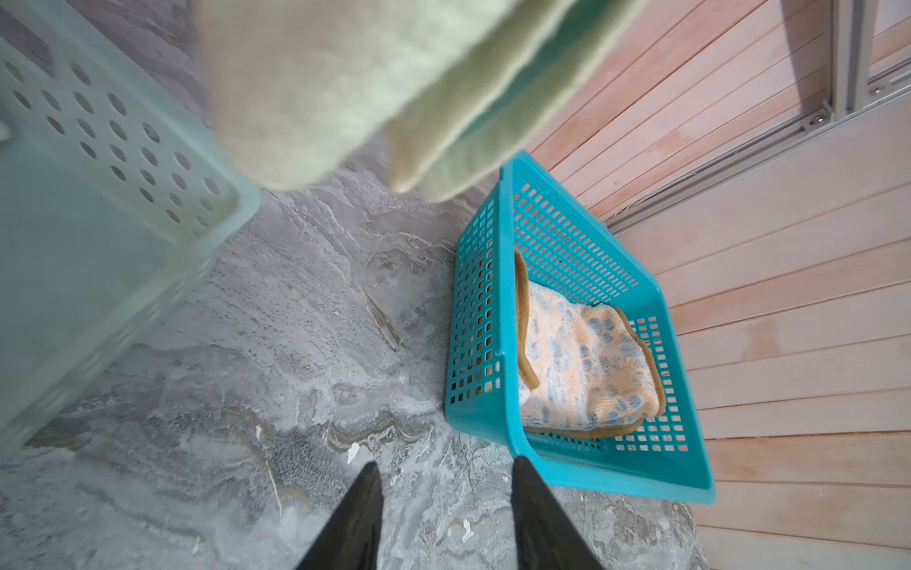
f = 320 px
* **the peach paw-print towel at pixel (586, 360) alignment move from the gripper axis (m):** right 0.191, down 0.177
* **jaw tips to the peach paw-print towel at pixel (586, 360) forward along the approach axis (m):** 0.278
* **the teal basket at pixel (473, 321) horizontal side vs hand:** right
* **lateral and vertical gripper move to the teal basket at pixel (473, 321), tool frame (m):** right 0.026, down 0.052
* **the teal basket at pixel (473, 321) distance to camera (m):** 0.268
